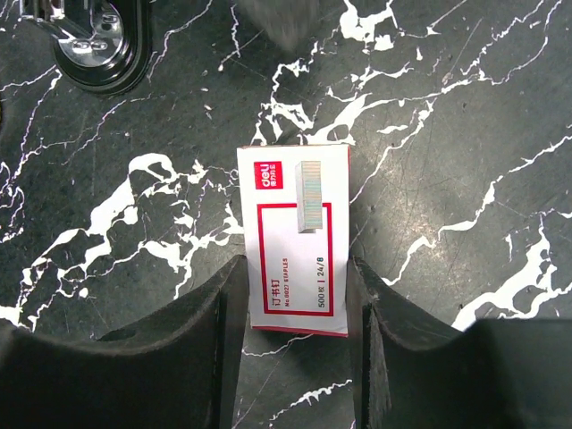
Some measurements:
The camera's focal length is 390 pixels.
Input: what is distance of the stapler at (103, 40) to the camera
Answer in m. Reply in plain English.
Output: The camera is 0.167 m from the stapler at (103, 40).
Input: Compare the depth of the spot at pixel (324, 373) and the spot at pixel (429, 329). Which is farther? Reply in plain English.
Output: The spot at pixel (324, 373) is farther.
Input: Which of the spot at pixel (432, 363) or the spot at pixel (206, 393) is the shorter distance from the camera? Reply in plain English.
Output: Closer: the spot at pixel (432, 363)
Input: Quick one: depth of the spot at pixel (503, 231) (m)? Reply in plain English.
Output: About 0.156 m from the camera.
Input: So how far is the stapler at (103, 40) from the spot at pixel (305, 374) (m)? Reply in plain English.
Output: About 0.166 m.
Input: the depth at the spot at pixel (305, 374) (m)? Reply in plain English.
Output: I'd estimate 0.172 m.
Input: Please tell me the depth of the spot at pixel (172, 103) as seen from the camera. Answer in m. Reply in plain English.
Output: Approximately 0.174 m.
